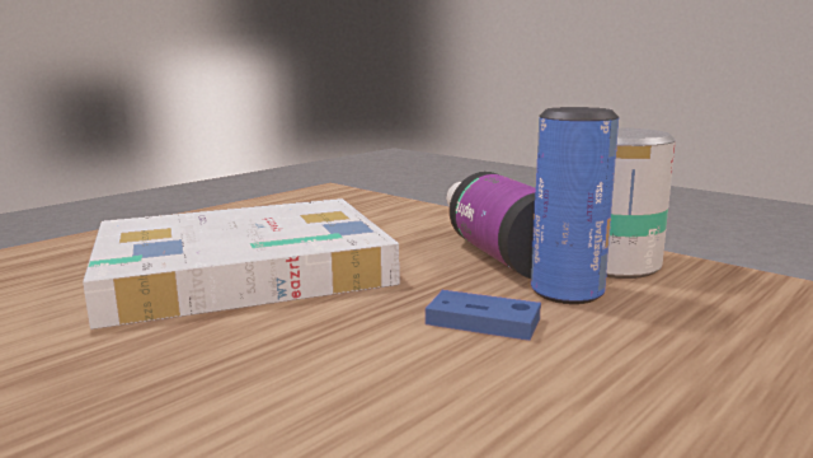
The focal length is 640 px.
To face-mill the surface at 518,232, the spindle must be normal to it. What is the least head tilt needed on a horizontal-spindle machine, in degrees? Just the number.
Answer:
0
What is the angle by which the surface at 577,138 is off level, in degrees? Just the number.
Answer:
90
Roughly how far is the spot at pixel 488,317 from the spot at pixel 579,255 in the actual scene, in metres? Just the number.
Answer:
0.084
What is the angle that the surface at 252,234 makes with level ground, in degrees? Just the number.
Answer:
0
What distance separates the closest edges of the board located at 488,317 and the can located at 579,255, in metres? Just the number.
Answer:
0.029
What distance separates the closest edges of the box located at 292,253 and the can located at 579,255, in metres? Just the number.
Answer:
0.100
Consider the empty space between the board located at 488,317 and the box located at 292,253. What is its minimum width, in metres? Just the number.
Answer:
0.050
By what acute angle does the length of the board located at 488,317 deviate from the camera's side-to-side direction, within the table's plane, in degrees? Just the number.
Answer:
21
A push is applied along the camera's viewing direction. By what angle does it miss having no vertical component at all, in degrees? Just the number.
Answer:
16
